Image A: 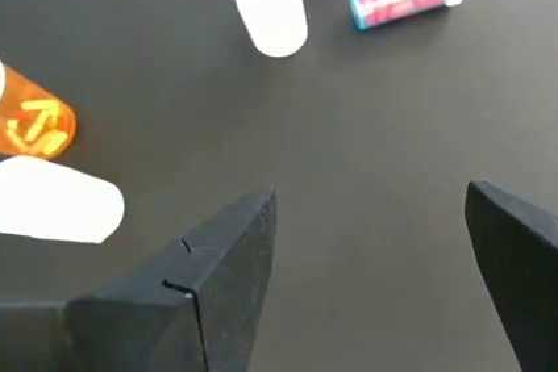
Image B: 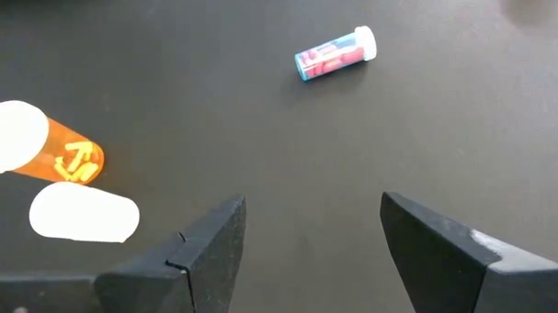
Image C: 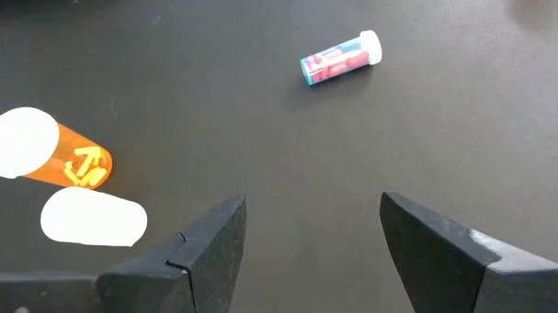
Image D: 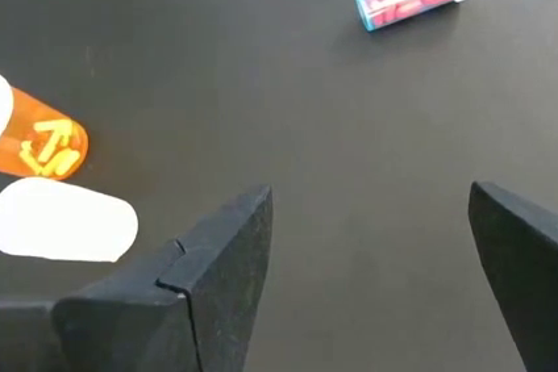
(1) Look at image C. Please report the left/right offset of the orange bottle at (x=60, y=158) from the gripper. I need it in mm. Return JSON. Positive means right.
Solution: {"right_mm": -165}
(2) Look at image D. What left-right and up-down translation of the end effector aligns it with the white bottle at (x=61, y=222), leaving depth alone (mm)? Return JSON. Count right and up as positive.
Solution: {"right_mm": -130, "up_mm": -43}
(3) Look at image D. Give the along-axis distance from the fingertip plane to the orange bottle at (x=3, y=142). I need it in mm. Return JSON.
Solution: {"result_mm": 82}
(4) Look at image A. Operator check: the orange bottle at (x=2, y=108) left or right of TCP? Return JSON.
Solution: {"result": "left"}
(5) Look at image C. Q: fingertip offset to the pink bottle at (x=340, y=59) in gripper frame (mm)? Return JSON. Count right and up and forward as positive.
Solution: {"right_mm": 28, "up_mm": 46, "forward_mm": 159}
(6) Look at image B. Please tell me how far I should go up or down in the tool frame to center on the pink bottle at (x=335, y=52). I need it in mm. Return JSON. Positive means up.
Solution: {"up_mm": 52}
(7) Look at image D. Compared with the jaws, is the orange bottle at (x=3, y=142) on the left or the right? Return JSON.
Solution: {"result": "left"}
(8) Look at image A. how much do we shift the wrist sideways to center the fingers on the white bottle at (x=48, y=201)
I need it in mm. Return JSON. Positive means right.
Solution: {"right_mm": -136}
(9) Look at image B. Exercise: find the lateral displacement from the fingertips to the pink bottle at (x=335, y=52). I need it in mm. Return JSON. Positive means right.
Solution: {"right_mm": 24}
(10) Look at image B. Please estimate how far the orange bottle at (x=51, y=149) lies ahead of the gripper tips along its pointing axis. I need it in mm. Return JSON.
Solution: {"result_mm": 87}
